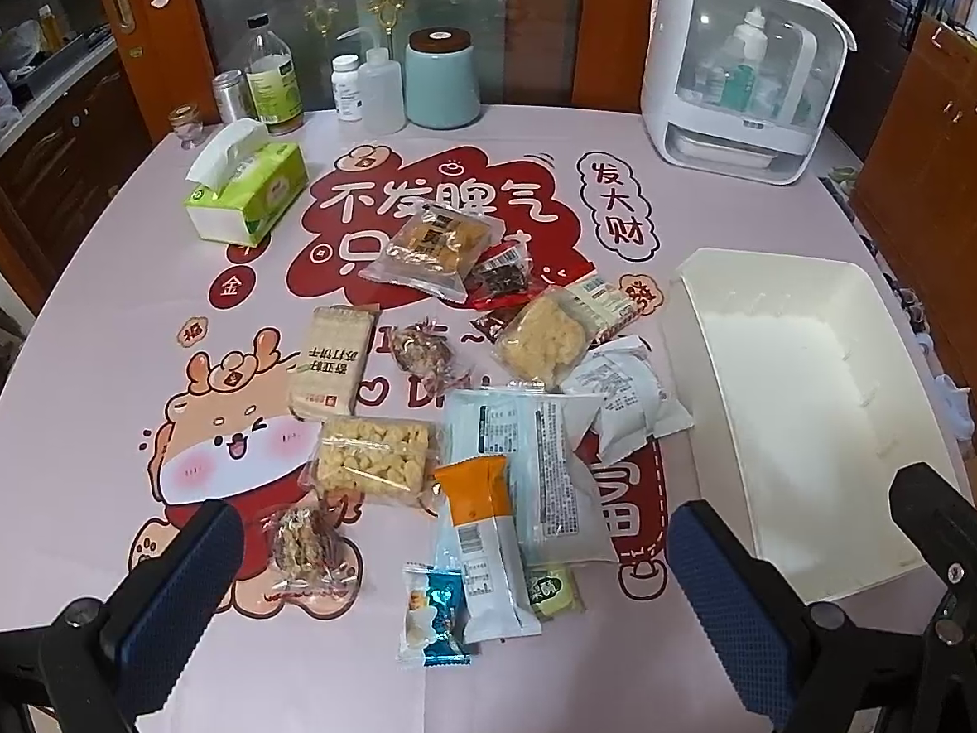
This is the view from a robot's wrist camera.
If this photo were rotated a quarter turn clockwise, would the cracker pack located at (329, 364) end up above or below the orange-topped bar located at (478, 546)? above
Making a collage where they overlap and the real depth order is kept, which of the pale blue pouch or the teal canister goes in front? the pale blue pouch
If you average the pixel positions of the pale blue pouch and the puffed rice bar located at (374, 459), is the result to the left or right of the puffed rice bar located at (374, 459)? right
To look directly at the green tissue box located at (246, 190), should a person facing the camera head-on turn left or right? right
